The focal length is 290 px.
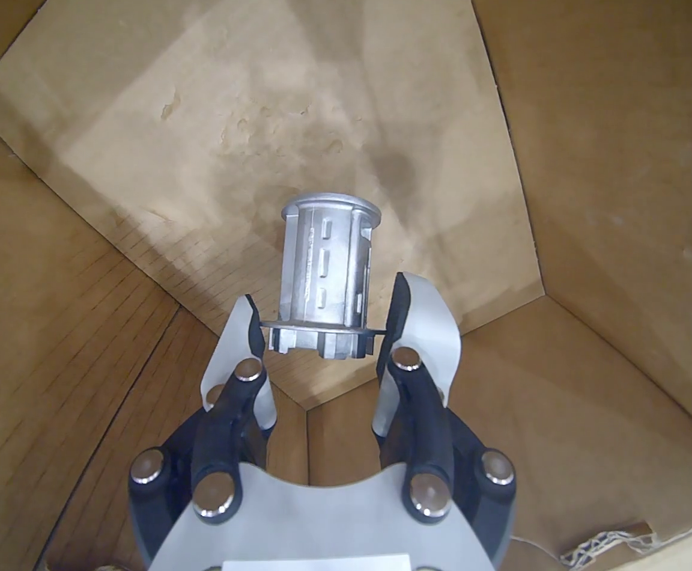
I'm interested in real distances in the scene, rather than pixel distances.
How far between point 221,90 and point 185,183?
0.050 meters

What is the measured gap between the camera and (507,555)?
13.2 cm

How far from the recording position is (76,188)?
0.458 ft

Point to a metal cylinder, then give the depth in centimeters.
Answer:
[327, 259], 12.1 centimeters

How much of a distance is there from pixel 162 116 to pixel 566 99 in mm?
172

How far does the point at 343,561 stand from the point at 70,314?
14.3 cm

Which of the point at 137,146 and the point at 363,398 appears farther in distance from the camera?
the point at 363,398

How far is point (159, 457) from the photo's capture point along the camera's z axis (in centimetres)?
6.7

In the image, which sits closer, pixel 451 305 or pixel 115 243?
pixel 115 243

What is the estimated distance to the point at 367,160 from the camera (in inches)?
6.00

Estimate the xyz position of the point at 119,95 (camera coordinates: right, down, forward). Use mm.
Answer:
(-105, -87, 123)

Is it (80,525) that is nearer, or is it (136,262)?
(80,525)

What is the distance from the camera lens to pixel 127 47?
115 mm

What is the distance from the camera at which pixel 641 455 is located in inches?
5.22

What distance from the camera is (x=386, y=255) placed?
183 millimetres

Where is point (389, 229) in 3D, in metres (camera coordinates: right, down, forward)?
(0.025, -0.031, 0.174)

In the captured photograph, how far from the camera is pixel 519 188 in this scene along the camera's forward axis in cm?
17.0
